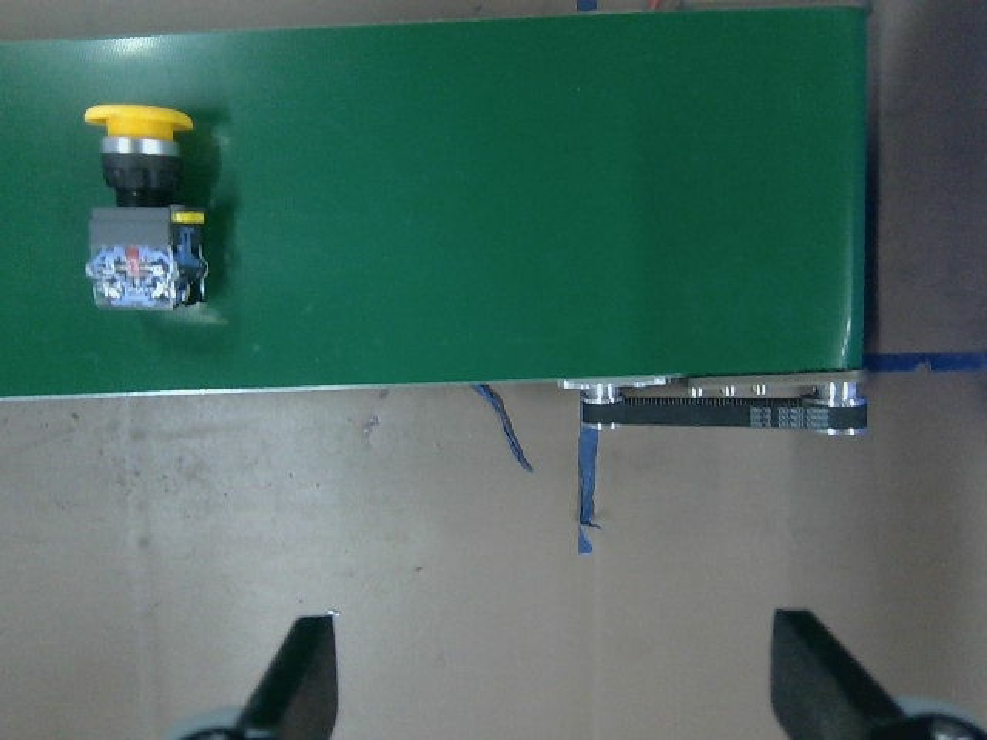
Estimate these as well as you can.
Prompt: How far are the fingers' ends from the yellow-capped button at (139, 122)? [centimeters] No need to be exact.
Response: Roughly 25 cm.

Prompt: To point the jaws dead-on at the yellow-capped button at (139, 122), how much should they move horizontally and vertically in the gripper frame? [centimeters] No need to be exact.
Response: 16 cm to the left and 14 cm up.

